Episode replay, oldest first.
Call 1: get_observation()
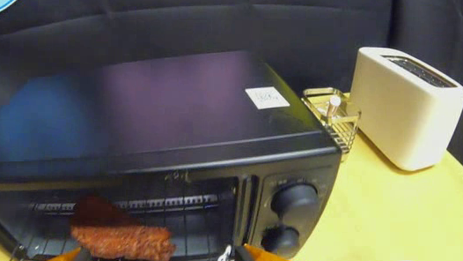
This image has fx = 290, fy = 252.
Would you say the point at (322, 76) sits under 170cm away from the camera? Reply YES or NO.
YES
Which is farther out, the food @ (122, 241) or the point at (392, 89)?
the point at (392, 89)
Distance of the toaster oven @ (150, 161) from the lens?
17.8cm
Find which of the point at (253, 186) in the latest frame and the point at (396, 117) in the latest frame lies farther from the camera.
the point at (396, 117) in the latest frame
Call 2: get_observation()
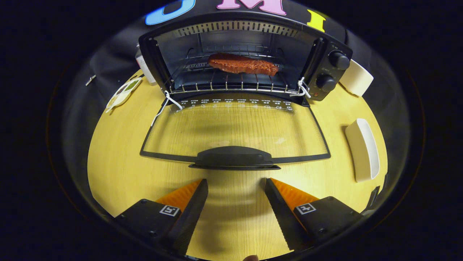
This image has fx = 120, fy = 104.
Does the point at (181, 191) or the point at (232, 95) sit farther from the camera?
the point at (232, 95)
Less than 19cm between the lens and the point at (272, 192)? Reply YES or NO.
YES
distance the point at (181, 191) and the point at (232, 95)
20.7cm
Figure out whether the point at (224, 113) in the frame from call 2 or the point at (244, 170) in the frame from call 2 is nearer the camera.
the point at (244, 170) in the frame from call 2
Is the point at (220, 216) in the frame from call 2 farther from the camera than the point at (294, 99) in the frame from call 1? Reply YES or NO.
NO
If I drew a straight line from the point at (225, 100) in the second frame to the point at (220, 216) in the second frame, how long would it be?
22.4cm
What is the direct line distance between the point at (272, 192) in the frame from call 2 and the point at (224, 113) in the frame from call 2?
15.8cm
